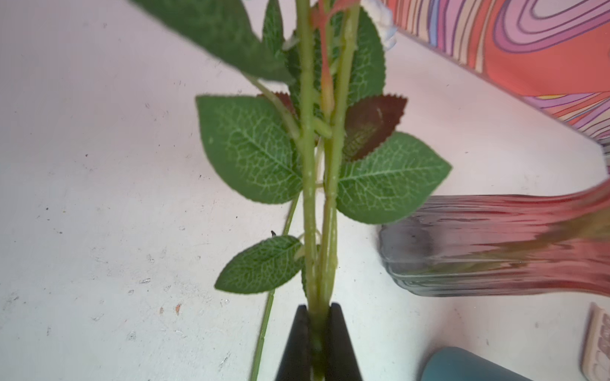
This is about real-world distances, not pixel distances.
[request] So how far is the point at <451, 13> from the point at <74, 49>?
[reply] About 50.7cm, straight-line.
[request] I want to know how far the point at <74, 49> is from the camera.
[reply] About 22.8cm.
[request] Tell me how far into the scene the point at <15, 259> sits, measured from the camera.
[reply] Around 19.0cm.
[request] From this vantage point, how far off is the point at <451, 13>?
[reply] That's 39.7cm.
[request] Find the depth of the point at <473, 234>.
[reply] The depth is 20.2cm.
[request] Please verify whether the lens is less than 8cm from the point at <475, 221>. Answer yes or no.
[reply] no
